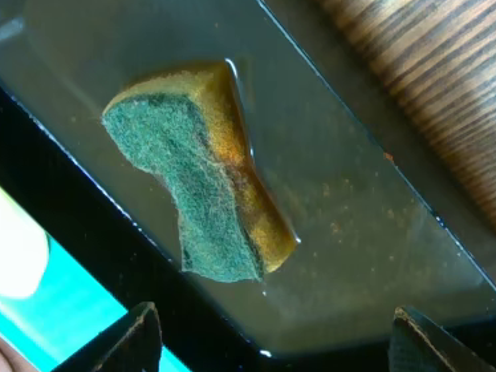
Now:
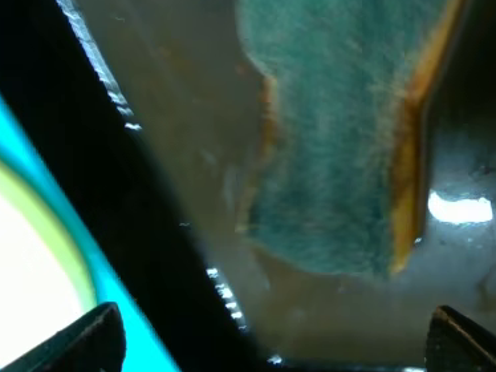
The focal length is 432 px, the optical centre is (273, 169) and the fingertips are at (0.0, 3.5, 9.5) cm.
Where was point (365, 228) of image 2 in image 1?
[237, 247]
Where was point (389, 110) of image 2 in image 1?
[221, 175]
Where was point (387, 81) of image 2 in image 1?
[204, 162]
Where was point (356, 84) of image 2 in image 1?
[185, 170]
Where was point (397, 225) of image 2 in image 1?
[257, 240]
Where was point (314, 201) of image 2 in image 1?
[198, 238]
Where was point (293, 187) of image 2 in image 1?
[190, 233]
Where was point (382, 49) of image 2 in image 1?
[185, 150]
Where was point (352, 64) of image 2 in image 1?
[175, 161]
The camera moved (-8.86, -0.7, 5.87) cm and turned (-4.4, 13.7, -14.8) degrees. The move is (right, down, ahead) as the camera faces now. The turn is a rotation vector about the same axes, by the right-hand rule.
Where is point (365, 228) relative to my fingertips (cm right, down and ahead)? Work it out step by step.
In image 1: (237, 247)
Lens distortion: small
Corrected for the turn = (237, 247) rotated by (4.4, -13.7, 14.8) degrees = (115, 191)
Parallax in x = 115 - 365 = -250 px
Pixels from centre = 115 - 273 = -158 px
Depth = (focal length * move right - pixels from centre * move ahead) / parallax = (432 * (-8.86) - (-158) * 5.87) / (-250) = (-3827.52 - (-927.46)) / (-250) = -2900.06 / (-250) = 11.6 cm
Right of the camera = (x - centre x) * depth / focal length = (365 - 273) * 11.6 / 432 = 2.5 cm
Down from the camera = (y - centre y) * depth / focal length = (228 - 169) * 11.6 / 432 = 1.6 cm
Offset = (right, down, depth) - fingertips = (2.5, 1.6, 11.6) - (0.0, 3.5, 9.5) = (2.5, -1.9, 2.1) cm
If I closed now, would that point be between the fingertips? no
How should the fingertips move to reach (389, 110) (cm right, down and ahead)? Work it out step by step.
In image 1: (221, 175)
Lens distortion: small
Corrected for the turn = (221, 175) rotated by (4.4, -13.7, 14.8) degrees = (116, 113)
Parallax in x = 116 - 389 = -273 px
Pixels from centre = 116 - 273 = -157 px
Depth = (focal length * move right - pixels from centre * move ahead) / parallax = (432 * (-8.86) - (-157) * 5.87) / (-273) = (-3827.52 - (-921.59)) / (-273) = -2905.93 / (-273) = 10.6 cm
Right of the camera = (x - centre x) * depth / focal length = (389 - 273) * 10.6 / 432 = 2.8 cm
Down from the camera = (y - centre y) * depth / focal length = (110 - 169) * 10.6 / 432 = -1.4 cm
Offset = (right, down, depth) - fingertips = (2.8, -1.4, 10.6) - (0.0, 3.5, 9.5) = (2.8, -4.9, 1.1) cm
If I closed now, would that point be between the fingertips? no
